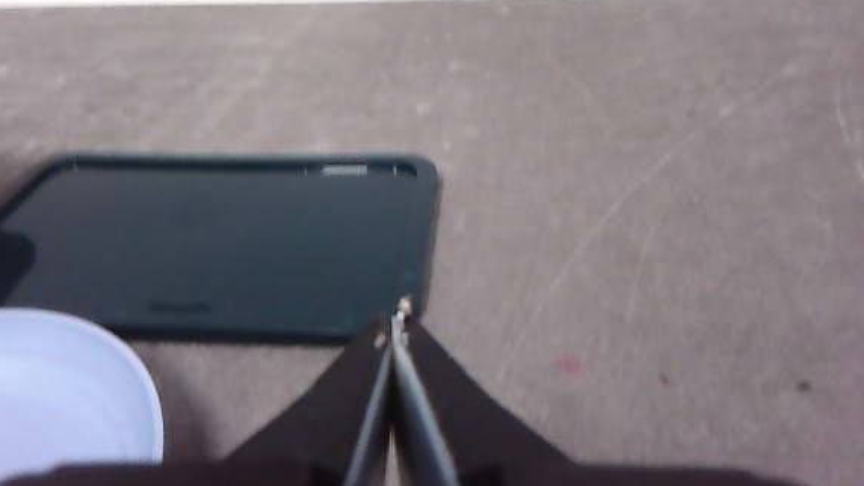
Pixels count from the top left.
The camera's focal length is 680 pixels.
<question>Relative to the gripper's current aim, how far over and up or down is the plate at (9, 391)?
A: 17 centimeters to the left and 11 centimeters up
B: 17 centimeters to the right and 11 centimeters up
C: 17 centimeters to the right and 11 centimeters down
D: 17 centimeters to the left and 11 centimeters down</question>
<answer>D</answer>
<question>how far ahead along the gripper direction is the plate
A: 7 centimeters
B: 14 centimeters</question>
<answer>B</answer>
